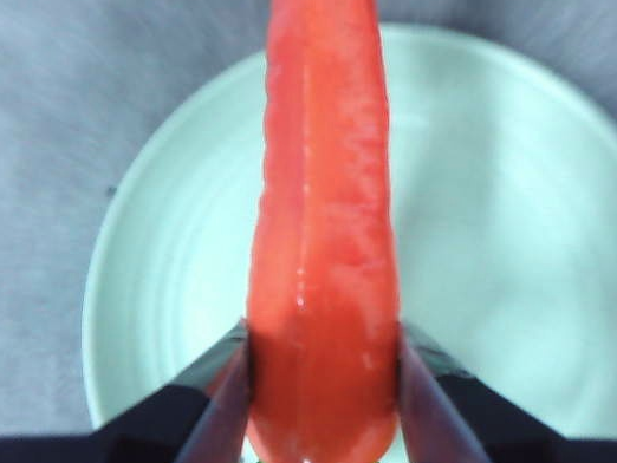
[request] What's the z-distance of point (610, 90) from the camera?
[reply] 7.1 inches
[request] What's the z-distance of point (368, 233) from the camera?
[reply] 4.5 inches
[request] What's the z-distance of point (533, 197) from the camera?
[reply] 7.1 inches
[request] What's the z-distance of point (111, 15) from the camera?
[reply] 10.1 inches
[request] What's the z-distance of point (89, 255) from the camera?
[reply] 9.3 inches
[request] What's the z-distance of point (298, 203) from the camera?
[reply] 4.5 inches
